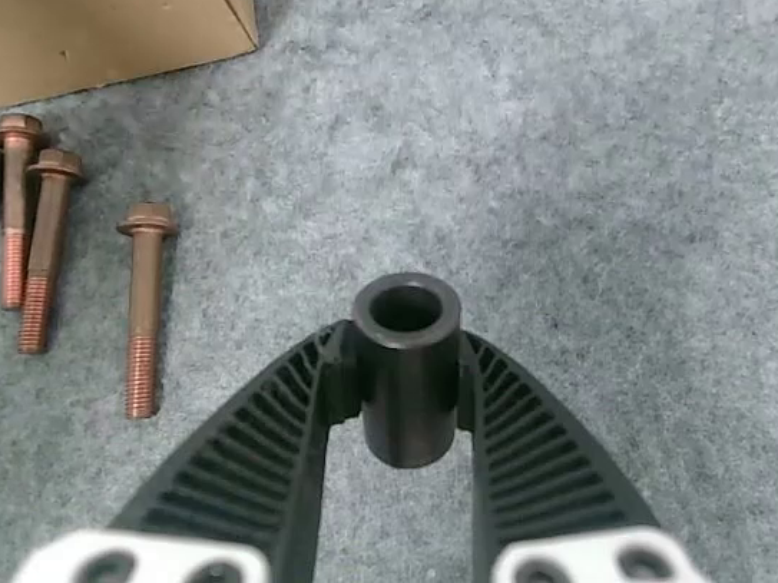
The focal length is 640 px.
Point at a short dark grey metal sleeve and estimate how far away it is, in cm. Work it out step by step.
Position in the image: (407, 311)
Edges: (406, 274), (406, 467)
Size in pixels = 467 − 274 = 193 px
Actual size ≈ 3.9 cm
Distance from the camera = focal length × actual size / size in pixels = 640 × 3.9 / 193 = 12.9 cm
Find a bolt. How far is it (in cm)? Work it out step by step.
Position in the image: (60, 166)
Edges: (46, 342), (56, 149)
Size in pixels = √((56 − 46)² + (342 − 149)²) = 193 px
Actual size ≈ 7.1 cm
Distance from the camera = focal length × actual size / size in pixels = 640 × 7.1 / 193 = 23.5 cm
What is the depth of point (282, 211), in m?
0.242
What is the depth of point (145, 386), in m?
0.220
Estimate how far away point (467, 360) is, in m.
0.119
